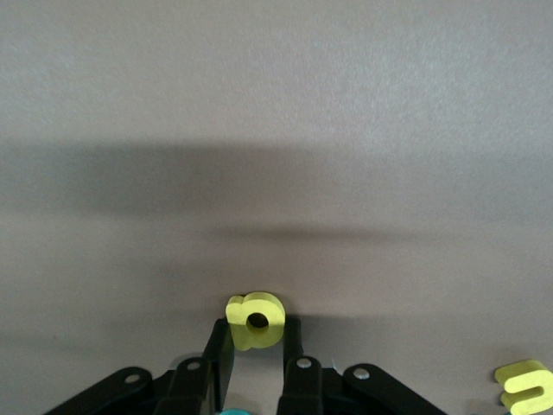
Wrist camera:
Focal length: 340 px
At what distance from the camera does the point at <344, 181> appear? Around 141mm
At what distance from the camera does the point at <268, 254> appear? Around 149mm
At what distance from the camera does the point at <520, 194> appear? Around 142mm
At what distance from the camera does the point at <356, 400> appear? Around 103mm
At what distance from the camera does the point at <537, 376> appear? Around 156mm
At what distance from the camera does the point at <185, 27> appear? Around 128mm
